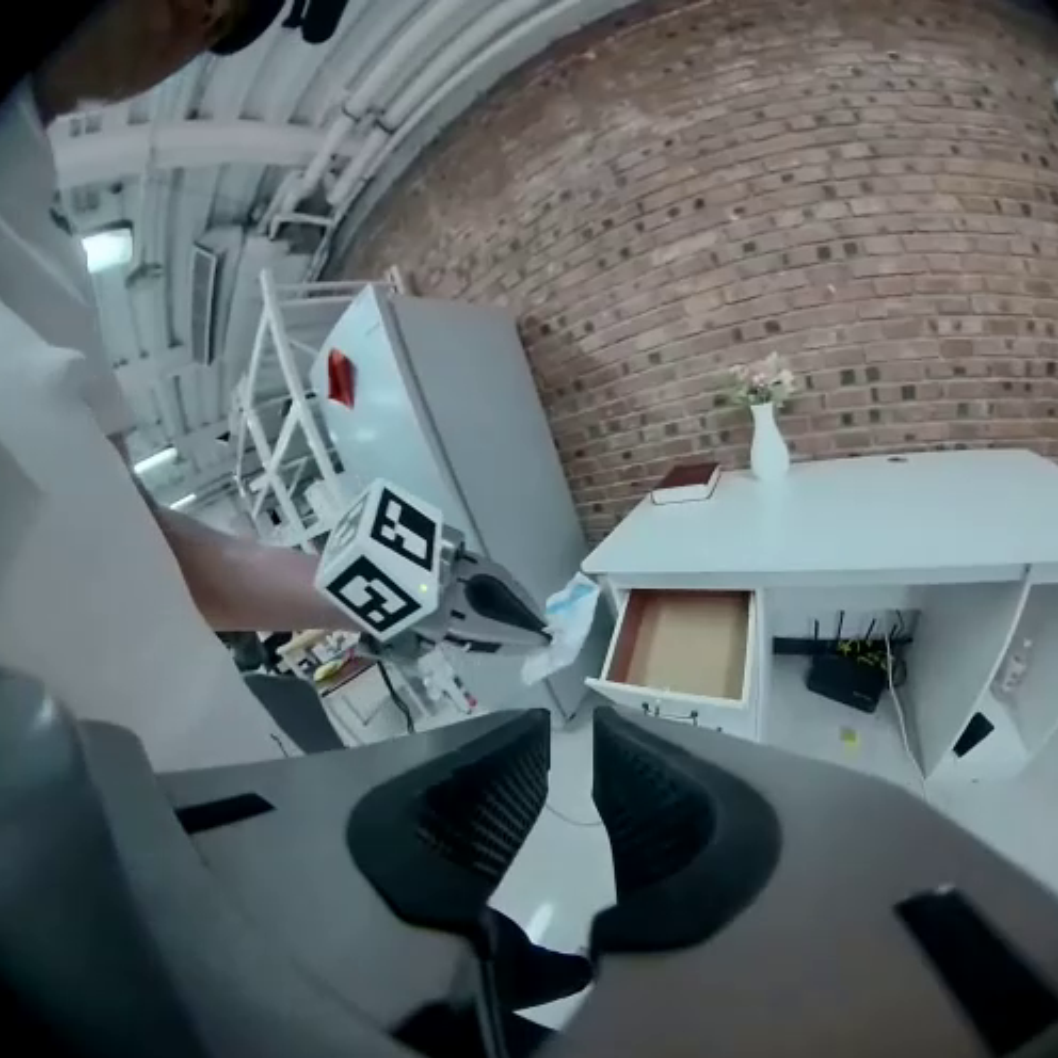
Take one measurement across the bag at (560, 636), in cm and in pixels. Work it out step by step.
Physical size ≈ 10.5 cm
Opposite edges: (544, 678), (584, 577)
Apparent size = sqrt((584 - 544)^2 + (678 - 577)^2) = 109 px
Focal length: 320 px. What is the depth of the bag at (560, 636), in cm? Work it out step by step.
Depth = focal length * physical size / apparent size = 320 * 10.5 / 109 = 30.8 cm
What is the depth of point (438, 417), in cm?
81.5
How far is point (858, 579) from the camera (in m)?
0.415
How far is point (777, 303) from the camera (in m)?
0.727
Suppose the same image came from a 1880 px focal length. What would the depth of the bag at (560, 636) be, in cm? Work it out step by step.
Depth = focal length * physical size / apparent size = 1880 * 10.5 / 109 = 181.1 cm
